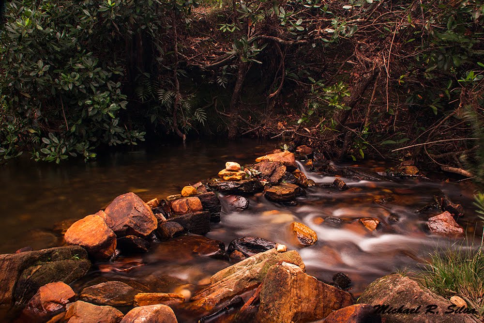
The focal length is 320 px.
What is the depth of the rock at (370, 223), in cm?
370.7
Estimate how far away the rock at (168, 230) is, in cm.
338.1
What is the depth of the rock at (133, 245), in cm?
306.2
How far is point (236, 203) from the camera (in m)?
4.191
